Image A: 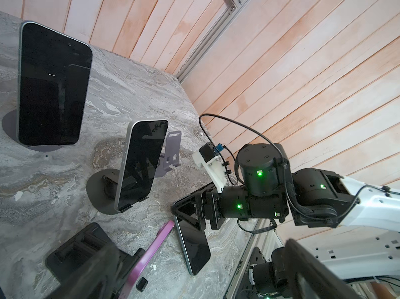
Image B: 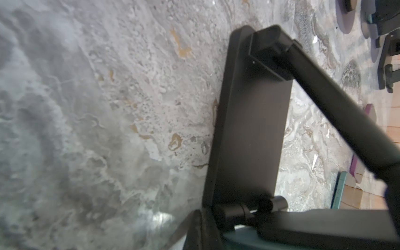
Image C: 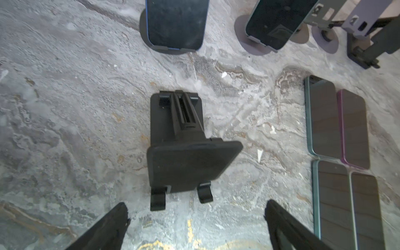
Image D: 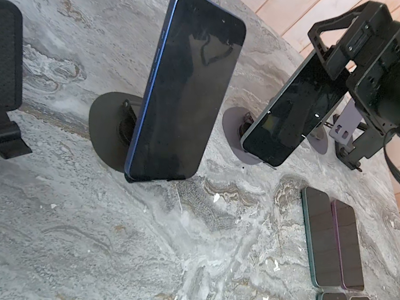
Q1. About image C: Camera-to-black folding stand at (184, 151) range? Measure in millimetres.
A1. 86mm

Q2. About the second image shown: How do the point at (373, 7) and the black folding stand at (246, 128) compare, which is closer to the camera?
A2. The black folding stand at (246, 128)

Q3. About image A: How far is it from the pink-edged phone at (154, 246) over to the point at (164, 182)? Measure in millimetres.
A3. 253mm

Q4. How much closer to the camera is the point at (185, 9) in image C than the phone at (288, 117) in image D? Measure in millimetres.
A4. 164mm

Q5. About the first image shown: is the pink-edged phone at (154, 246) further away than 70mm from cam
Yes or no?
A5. Yes

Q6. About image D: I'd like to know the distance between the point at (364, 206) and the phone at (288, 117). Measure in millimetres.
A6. 368mm

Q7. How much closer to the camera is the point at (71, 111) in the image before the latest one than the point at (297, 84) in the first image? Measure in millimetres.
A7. 456mm

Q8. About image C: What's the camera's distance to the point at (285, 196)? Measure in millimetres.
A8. 209mm

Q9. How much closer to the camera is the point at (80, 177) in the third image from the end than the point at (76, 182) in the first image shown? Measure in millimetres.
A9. 213mm

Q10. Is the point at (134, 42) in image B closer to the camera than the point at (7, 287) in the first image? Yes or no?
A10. Yes

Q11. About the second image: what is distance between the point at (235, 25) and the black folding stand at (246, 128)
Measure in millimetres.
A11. 63mm

